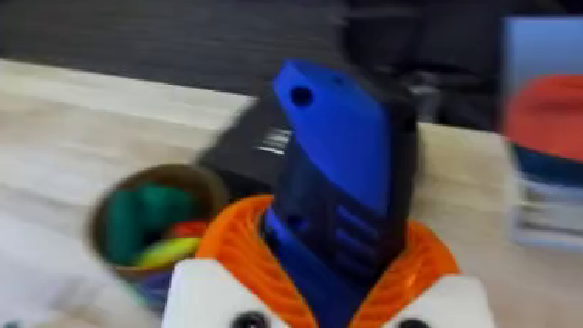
<question>How far apart are the bucket at (157, 226) and the surface at (569, 140) in real space, point to point, in inches?</question>
<answer>16.3 inches</answer>
<question>How far apart are the screwdriver at (340, 185) and the surface at (489, 164) in real space, point to point, in inches?</question>
<answer>20.0 inches</answer>
<question>How far apart are the surface at (316, 231) and the surface at (191, 27) in real space, point to point, in inches?</question>
<answer>121.7 inches</answer>
<question>How far apart are the surface at (30, 218) and the surface at (280, 144) in real space, point to point, in inches?</question>
<answer>13.6 inches</answer>
<question>What depth would a depth sensor at the camera report for the screwdriver at (340, 185), in inches?</question>
<answer>6.2 inches</answer>
<question>What's the depth of the bucket at (157, 226) in this frame, in inches?</question>
<answer>21.0 inches</answer>
<question>Check which of the surface at (30, 218) and the surface at (432, 65) is farther from the camera.</question>
<answer>the surface at (432, 65)</answer>
<question>what's the gap in depth from the surface at (316, 231) to the surface at (489, 164)
Give it in inches.</question>
<answer>17.7 inches</answer>
